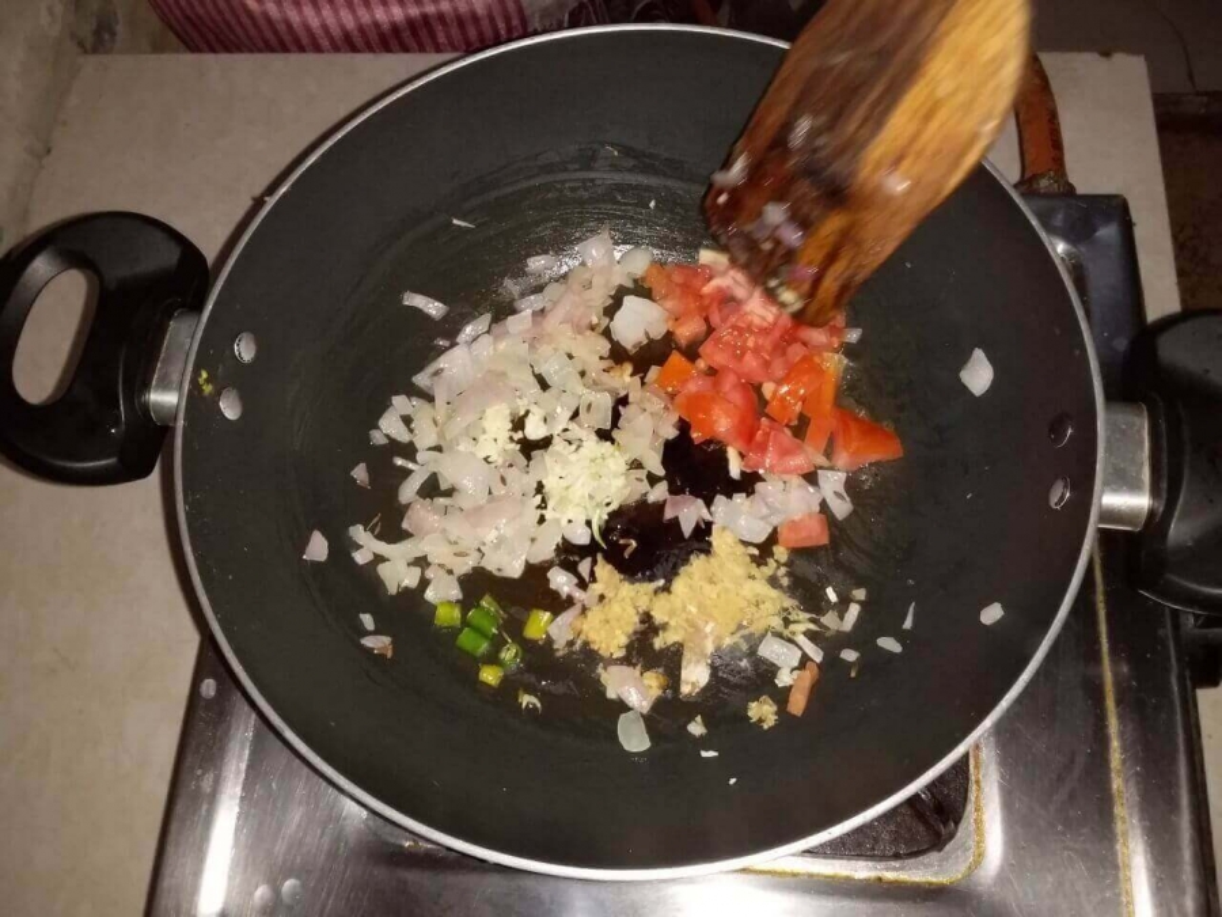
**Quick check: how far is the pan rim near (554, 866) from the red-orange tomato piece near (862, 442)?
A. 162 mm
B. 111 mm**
A

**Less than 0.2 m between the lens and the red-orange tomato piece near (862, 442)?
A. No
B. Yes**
A

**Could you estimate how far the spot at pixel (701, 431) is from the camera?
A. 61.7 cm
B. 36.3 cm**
B

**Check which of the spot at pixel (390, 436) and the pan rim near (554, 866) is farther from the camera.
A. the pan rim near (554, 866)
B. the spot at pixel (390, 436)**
B

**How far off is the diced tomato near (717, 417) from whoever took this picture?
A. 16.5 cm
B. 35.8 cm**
B

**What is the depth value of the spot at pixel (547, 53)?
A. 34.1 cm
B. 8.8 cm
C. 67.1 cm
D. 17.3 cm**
A

